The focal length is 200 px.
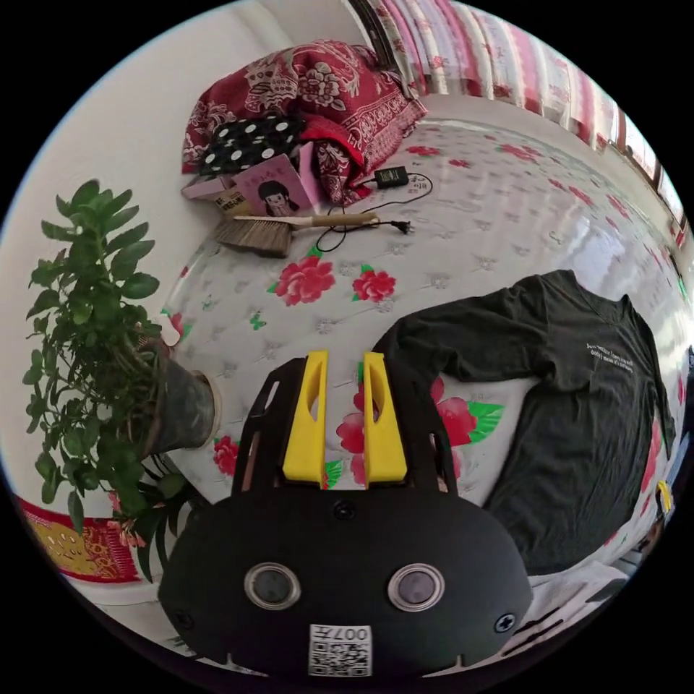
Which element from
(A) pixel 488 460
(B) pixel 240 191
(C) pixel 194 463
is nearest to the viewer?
(A) pixel 488 460

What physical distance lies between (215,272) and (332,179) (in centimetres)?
48.8

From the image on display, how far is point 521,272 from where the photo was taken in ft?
1.10

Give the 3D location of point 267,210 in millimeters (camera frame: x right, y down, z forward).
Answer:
(-263, -452, 530)

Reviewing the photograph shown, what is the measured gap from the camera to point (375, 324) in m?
0.38

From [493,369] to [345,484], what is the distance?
31.4cm

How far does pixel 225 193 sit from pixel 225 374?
23.65 inches

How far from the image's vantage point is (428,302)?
36.5cm

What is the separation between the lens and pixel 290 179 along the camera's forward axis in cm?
42.1

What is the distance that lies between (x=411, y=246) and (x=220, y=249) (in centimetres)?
68.9

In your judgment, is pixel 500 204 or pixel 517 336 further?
pixel 500 204

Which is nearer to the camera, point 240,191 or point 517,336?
point 517,336

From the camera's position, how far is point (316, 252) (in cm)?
47.5

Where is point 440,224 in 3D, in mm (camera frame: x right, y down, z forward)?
(230, -320, 424)

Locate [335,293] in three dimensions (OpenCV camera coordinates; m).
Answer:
(-0.029, -0.122, 0.420)

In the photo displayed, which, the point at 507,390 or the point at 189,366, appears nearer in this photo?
the point at 507,390

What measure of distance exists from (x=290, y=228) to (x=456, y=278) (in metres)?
0.44

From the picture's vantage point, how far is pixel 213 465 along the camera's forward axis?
0.36 metres

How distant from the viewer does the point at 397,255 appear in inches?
16.42

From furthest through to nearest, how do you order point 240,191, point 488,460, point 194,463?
point 240,191 → point 194,463 → point 488,460

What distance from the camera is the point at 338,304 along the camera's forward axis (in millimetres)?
410

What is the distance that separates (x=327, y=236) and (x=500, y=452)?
60.8cm

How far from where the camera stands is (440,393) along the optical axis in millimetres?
307
